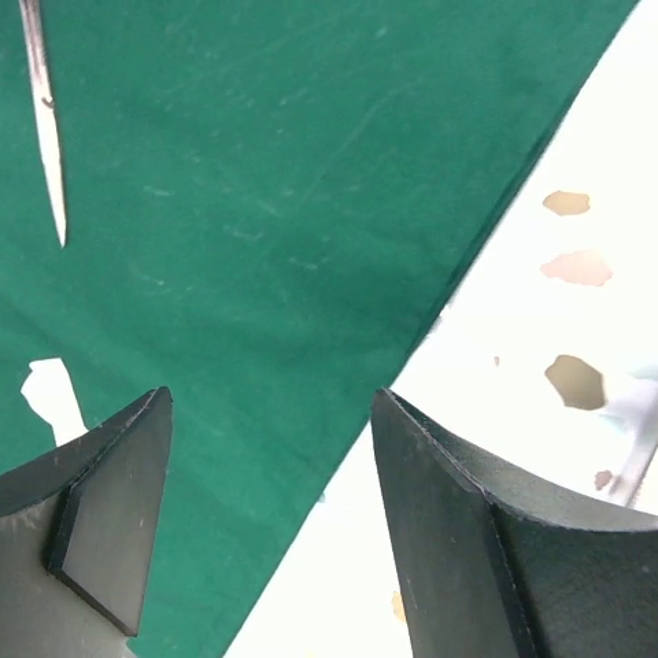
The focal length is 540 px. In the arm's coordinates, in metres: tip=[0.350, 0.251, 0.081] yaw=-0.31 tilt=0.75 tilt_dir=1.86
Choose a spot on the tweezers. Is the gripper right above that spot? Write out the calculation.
Tweezers: at (52, 170)
Going straight down, the gripper lands at: (352, 342)
Error right in the picture ≈ -0.149 m
Error up in the picture ≈ 0.064 m
Picture right, in the arm's axes = (cos(yaw), sin(yaw)) = (cos(-0.31), sin(-0.31)) = (0.952, -0.305)
Picture up, in the arm's axes = (-sin(yaw), cos(yaw)) = (0.305, 0.952)
Move = error right · picture right + error up · picture up = -0.149 · (0.952, -0.305) + 0.064 · (0.305, 0.952) = (-0.122, 0.106) m
Target = tip + move = (0.350, 0.251) + (-0.122, 0.106) = (0.228, 0.357) m
Distance to move = √((-0.122)² + 0.106²) = 0.162 m
Lined up (within 0.02 m)? 0.162 ≥ 0.02, so no
